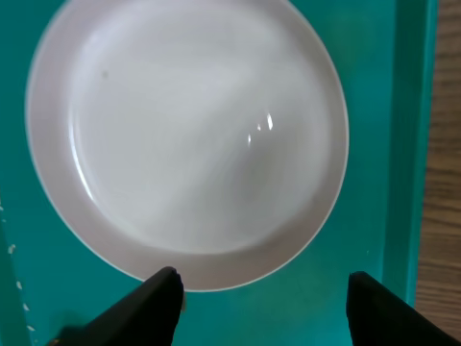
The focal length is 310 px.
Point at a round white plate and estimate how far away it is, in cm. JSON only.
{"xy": [188, 114], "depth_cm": 18.7}
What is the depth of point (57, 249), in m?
0.229
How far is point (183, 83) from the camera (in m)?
0.183
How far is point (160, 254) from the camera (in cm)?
21.4
